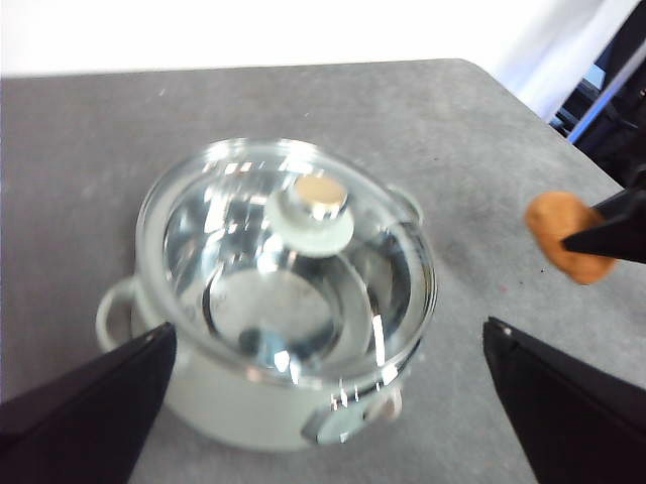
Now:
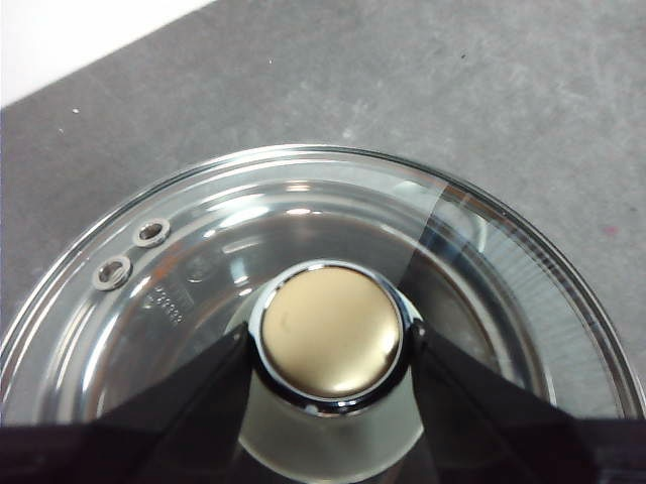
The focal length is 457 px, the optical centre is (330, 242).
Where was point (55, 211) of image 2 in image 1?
[128, 146]
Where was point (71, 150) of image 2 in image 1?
[151, 115]
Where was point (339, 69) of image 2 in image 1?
[351, 136]
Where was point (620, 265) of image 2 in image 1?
[502, 310]
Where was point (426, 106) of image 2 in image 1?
[403, 177]
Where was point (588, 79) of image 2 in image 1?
[514, 200]
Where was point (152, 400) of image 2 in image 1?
on the gripper
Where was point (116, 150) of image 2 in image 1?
[183, 127]
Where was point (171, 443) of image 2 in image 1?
on the gripper
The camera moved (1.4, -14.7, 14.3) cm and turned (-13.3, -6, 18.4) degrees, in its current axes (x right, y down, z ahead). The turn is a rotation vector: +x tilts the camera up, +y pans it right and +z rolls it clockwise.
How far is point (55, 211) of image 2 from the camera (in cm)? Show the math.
Match in image 1: (128, 146)
Lens distortion: small
Corrected for the turn = (128, 146) rotated by (13.3, 6, -18.4) degrees = (135, 101)
Parallax in y = 101 - 211 = -110 px
Pixels from centre = 101 - 242 = -141 px
Depth = (focal length * move down - pixels from centre * move ahead) / parallax = (457 * (-14.7) - (-141) * 14.3) / (-110) = (-6717.9 - (-2016.3)) / (-110) = -4701.6 / (-110) = 42.7 cm
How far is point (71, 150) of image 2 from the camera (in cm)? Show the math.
Match in image 1: (151, 115)
Lens distortion: small
Corrected for the turn = (151, 115) rotated by (13.3, 6, -18.4) degrees = (143, 61)
Parallax in y = 61 - 150 = -89 px
Pixels from centre = 61 - 242 = -181 px
Depth = (focal length * move down - pixels from centre * move ahead) / parallax = (457 * (-14.7) - (-181) * 14.3) / (-89) = (-6717.9 - (-2588.3)) / (-89) = -4129.6 / (-89) = 46.4 cm
